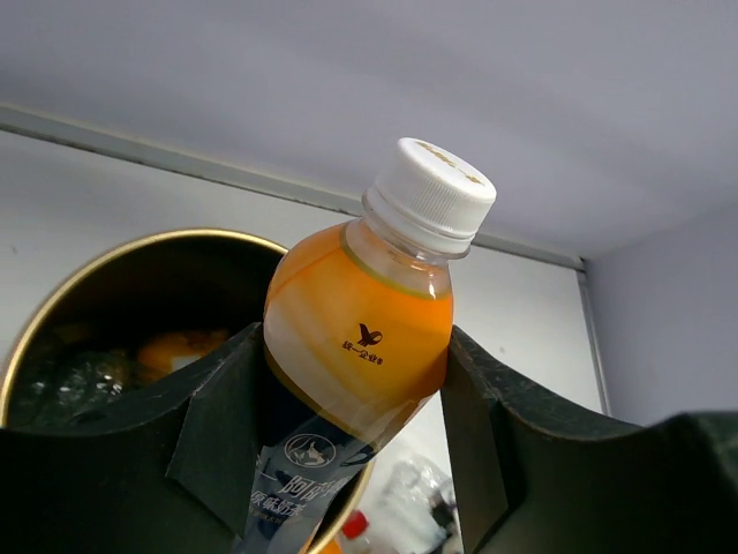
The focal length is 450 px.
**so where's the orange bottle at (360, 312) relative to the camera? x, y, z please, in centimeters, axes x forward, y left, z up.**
11.2, 0.3, -0.7

